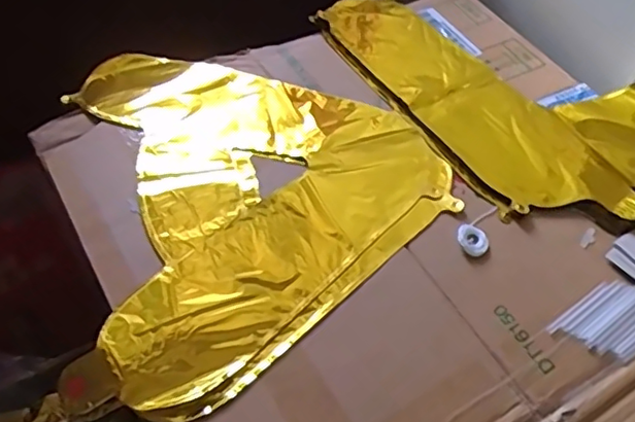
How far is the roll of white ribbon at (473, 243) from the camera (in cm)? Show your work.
Opposite edges: (473, 224), (473, 258)
Real size ≈ 3.0 cm
Apparent size = 258 − 224 = 34 px
Focal length ≈ 620 px
Distance = focal length × real size / apparent size = 620 × 3.0 / 34 = 54.7 cm
